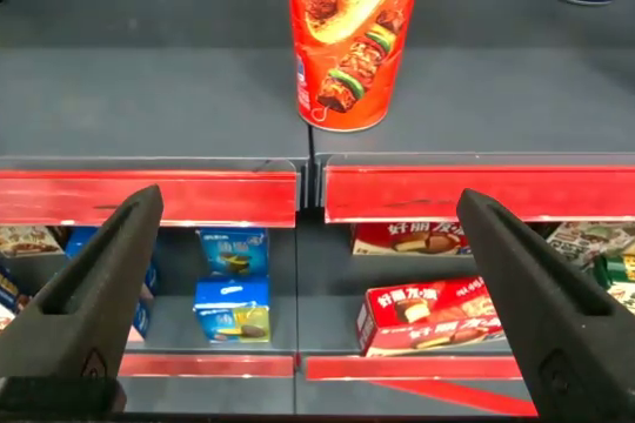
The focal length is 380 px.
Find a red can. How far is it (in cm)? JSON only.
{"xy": [351, 31], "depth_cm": 23.7}
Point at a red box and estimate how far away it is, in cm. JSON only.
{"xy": [434, 315], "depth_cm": 51.6}
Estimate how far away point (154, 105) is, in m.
0.303
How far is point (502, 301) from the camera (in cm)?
10.0
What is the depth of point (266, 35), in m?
0.366
